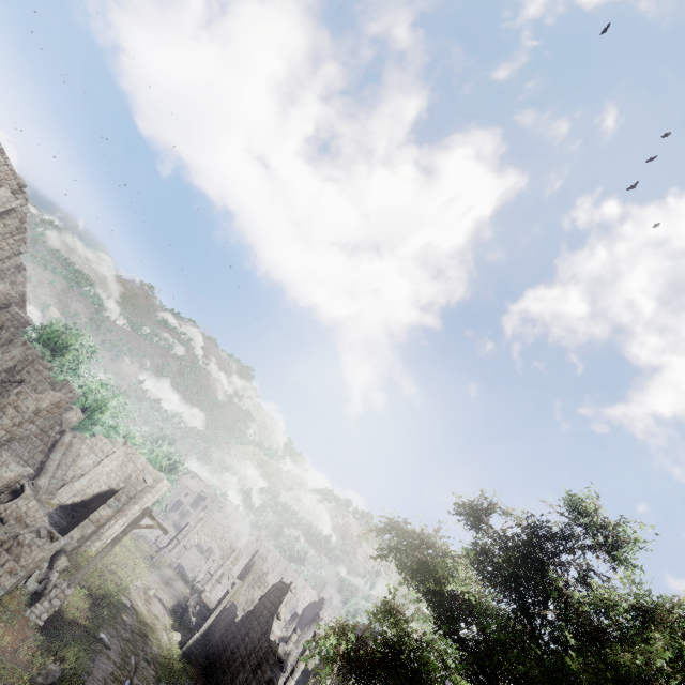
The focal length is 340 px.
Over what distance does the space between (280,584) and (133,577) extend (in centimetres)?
1142

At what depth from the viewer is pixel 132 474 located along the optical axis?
30547 millimetres

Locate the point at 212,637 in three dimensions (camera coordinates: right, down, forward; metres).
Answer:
(-10.27, 23.29, 27.05)

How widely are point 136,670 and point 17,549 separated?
27.2 feet

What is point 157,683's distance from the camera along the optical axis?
16.0 meters

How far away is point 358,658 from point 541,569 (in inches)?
228

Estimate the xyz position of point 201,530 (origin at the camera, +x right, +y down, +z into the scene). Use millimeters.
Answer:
(-17568, 23446, 42750)

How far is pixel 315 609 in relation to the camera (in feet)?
131

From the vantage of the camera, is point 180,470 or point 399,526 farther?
point 180,470

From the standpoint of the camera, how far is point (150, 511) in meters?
15.4

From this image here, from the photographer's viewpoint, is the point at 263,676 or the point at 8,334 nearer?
the point at 263,676

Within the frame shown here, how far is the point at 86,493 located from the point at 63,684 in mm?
21617

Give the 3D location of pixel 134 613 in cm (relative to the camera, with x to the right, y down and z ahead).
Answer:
(-1231, 1604, 2025)

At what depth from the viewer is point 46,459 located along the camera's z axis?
24.7 m

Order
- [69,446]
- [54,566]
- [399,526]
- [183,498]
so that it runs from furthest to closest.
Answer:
[183,498] → [69,446] → [54,566] → [399,526]

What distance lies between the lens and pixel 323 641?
780 cm

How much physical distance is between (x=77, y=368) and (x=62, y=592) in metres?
34.9

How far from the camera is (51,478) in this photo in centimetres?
2434

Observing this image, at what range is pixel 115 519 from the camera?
22.7 meters

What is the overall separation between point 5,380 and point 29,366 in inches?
64.6

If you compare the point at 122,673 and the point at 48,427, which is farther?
the point at 48,427

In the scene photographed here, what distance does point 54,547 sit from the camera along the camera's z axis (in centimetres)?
1304

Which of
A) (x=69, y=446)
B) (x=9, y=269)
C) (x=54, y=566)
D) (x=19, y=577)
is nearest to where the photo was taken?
(x=19, y=577)
